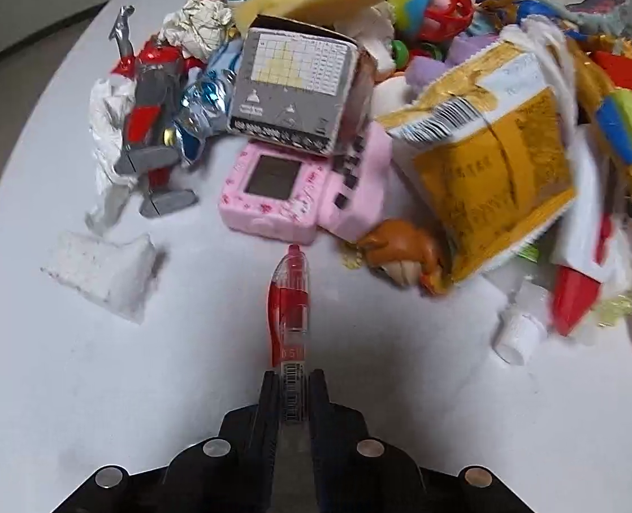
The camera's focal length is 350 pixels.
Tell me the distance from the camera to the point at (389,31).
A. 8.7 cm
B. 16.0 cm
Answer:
B. 16.0 cm
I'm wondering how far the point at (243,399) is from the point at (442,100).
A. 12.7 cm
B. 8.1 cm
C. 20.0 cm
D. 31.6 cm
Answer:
A. 12.7 cm
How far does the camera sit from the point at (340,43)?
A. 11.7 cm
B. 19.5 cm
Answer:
A. 11.7 cm
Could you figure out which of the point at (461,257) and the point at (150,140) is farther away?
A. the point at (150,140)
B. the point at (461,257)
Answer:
A. the point at (150,140)
